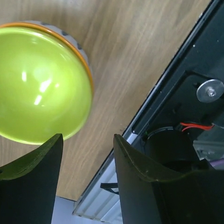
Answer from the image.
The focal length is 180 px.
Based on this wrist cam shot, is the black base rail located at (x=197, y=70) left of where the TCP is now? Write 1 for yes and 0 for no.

0

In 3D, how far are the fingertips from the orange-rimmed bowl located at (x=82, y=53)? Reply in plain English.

The gap from the gripper tips to the orange-rimmed bowl located at (x=82, y=53) is around 7.0 centimetres.

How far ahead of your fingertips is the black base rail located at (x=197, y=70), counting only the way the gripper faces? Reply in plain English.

The black base rail located at (x=197, y=70) lies ahead of the gripper tips, along the gripper axis, by 8.7 centimetres.

